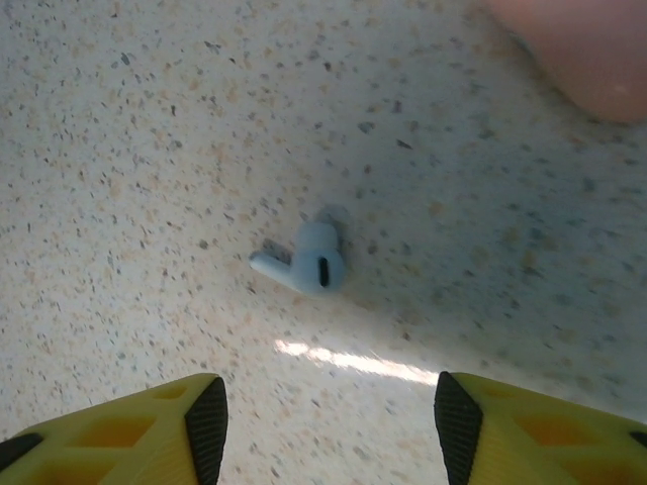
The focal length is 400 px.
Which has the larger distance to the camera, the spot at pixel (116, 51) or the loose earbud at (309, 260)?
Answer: the spot at pixel (116, 51)
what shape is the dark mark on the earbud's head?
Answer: a small elongated oval
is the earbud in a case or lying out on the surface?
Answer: It's lying out on the speckled surface, with no case around it.
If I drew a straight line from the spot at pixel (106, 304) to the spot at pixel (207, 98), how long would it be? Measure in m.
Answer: roughly 0.099 meters
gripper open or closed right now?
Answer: The gripper is open, with a wide gap between its fingers.
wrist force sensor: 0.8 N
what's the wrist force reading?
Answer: 0.8 N
